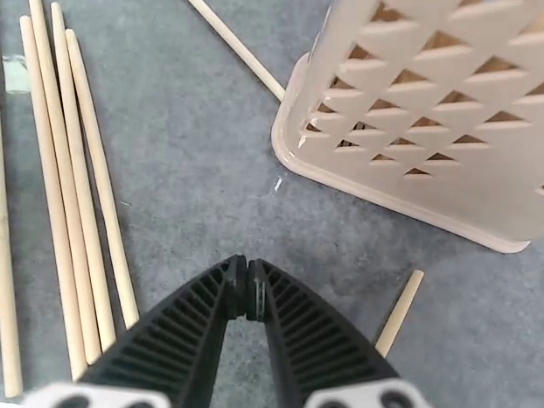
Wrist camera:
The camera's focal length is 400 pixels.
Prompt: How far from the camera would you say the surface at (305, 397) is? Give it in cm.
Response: 7.5 centimeters

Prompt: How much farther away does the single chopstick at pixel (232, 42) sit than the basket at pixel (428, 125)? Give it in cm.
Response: 7.9 centimeters

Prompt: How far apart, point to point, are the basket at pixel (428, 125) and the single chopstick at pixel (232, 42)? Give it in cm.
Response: 12.2 centimeters

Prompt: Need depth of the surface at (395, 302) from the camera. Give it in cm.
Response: 18.3 centimeters

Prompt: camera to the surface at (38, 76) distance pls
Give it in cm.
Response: 18.6 centimeters

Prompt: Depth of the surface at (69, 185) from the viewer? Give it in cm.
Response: 17.1 centimeters

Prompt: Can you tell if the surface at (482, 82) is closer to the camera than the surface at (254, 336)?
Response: yep

